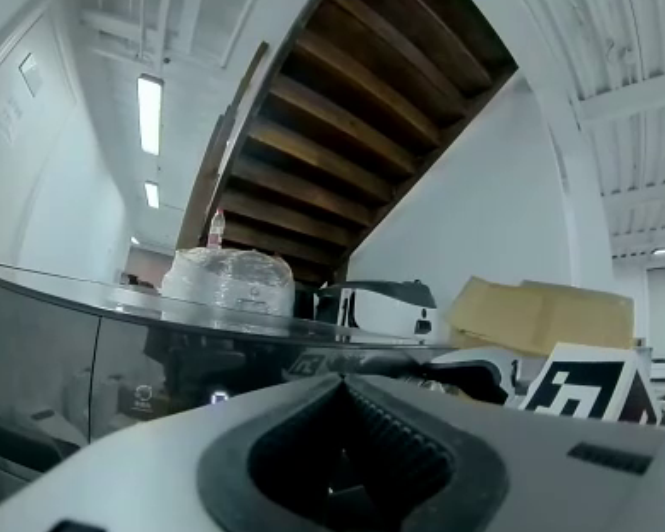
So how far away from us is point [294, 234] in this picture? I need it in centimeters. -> It's roughly 212.9 centimeters from the lens.
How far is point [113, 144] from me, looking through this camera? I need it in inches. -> I'd say 88.7 inches.
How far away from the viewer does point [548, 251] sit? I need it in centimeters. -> Approximately 108.9 centimeters.
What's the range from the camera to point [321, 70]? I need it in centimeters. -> Around 114.9 centimeters.
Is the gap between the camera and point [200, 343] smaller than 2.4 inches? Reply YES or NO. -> NO.
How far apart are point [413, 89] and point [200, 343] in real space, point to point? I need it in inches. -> Roughly 67.3 inches in a straight line.
